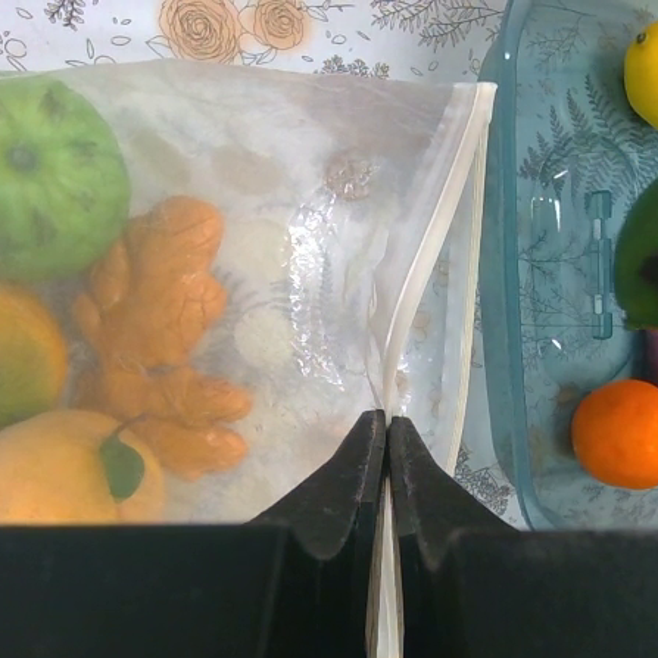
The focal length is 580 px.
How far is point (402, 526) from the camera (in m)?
0.080
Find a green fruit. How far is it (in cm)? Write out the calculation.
Pixel: (28, 168)
Edge pixels: (30, 77), (30, 280)
Size in the image = 280 - 77 = 203 px
True size ≈ 7.8 cm
Depth = focal length * true size / size in the image = 580 * 7.8 / 203 = 22.3 cm
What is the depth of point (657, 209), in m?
0.243
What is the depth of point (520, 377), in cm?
40.0
